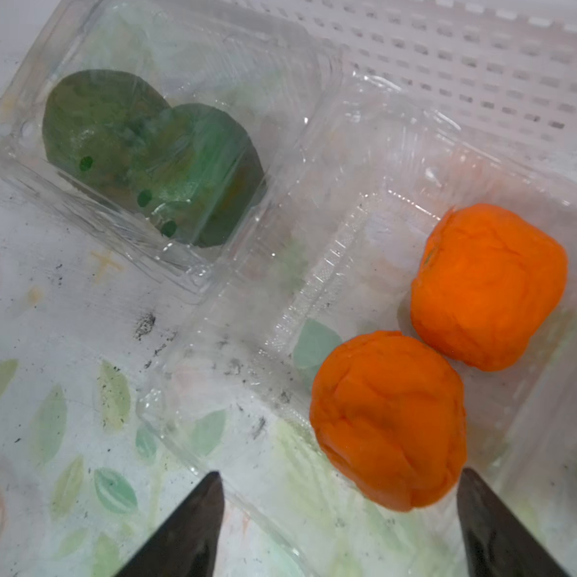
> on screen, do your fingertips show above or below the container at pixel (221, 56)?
Below.
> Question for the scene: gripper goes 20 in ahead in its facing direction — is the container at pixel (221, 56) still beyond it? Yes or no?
No.
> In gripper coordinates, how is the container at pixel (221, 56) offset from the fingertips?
Left by 8.9 cm / up by 12.8 cm / forward by 22.8 cm.
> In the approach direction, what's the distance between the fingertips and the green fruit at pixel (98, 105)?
12.9 cm.
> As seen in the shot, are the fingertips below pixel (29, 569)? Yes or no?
No.
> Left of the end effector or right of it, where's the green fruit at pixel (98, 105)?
Left.
